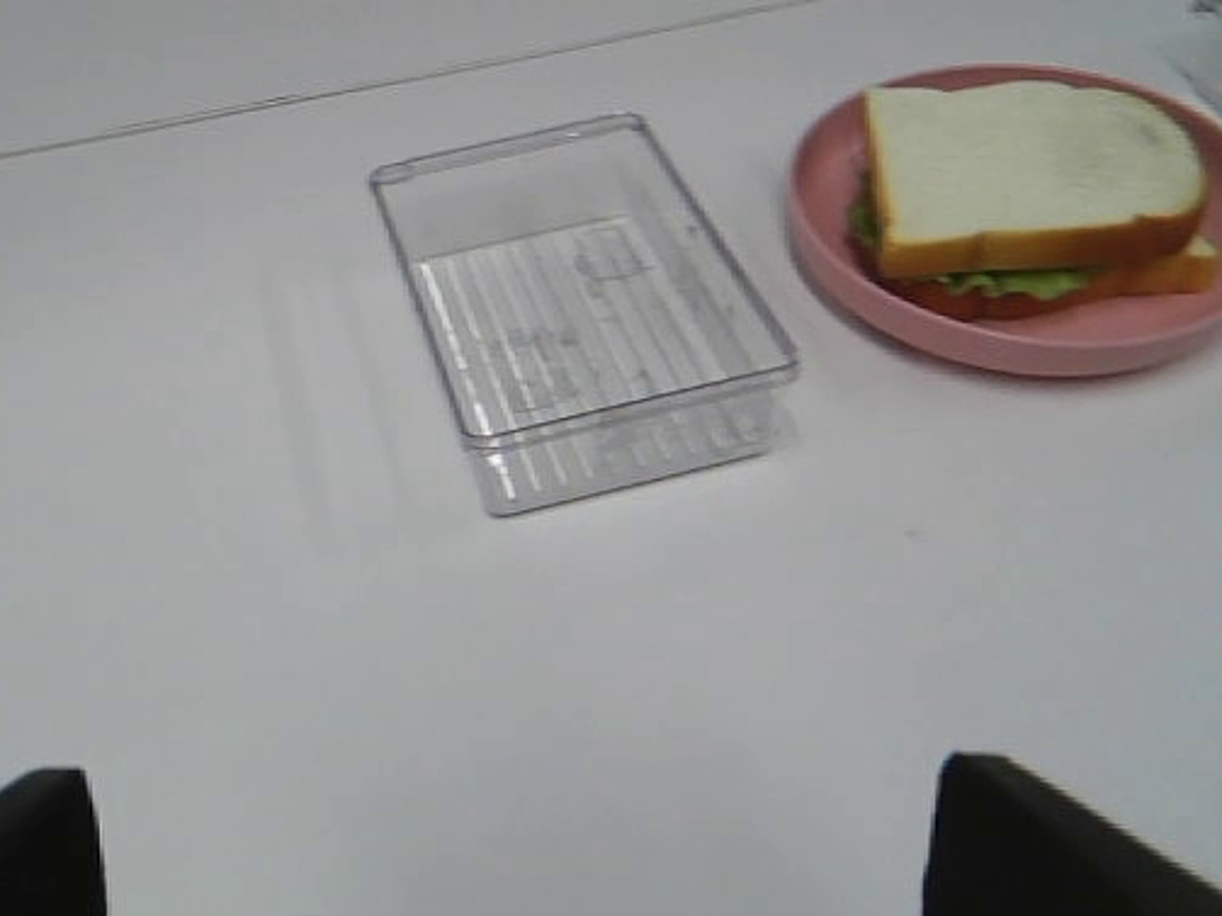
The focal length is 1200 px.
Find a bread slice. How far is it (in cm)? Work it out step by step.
Pixel: (1009, 176)
Opposite edges: (874, 183), (1204, 166)
Size in the image = √((1204 - 874)² + (183 - 166)²) = 330 px
Physical size ≈ 13.4 cm
Depth = focal length × physical size / size in the image = 1200 × 13.4 / 330 = 48.7 cm
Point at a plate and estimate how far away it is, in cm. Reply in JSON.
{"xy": [1123, 334], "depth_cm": 50.9}
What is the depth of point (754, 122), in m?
0.643
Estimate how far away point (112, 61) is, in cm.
72.6
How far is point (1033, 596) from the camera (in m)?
0.434
